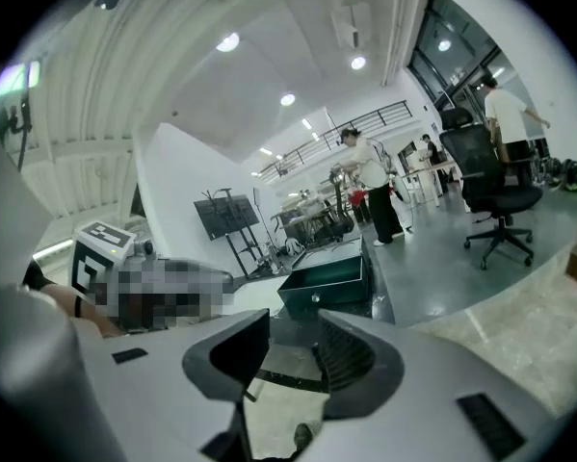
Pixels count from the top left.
In camera coordinates, point (205, 257) has a depth of 208 centimeters.
In camera coordinates, the small knob at (316, 298) has a depth of 34 centimeters.
In camera coordinates, point (227, 265) has a depth of 240 centimeters.
